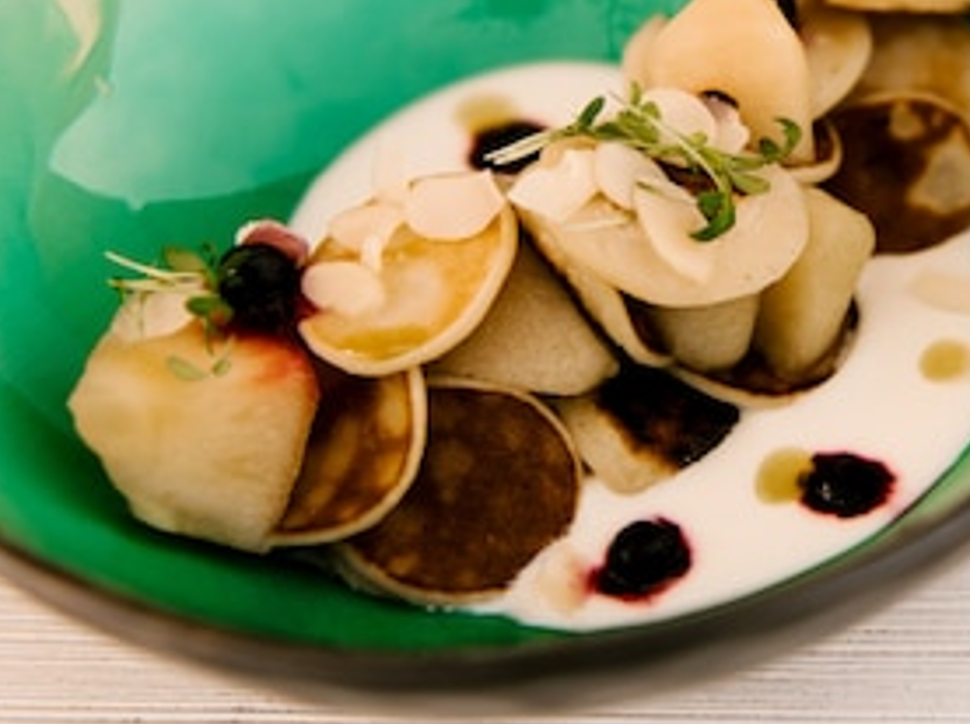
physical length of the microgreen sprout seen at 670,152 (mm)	39
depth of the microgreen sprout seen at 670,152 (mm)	380
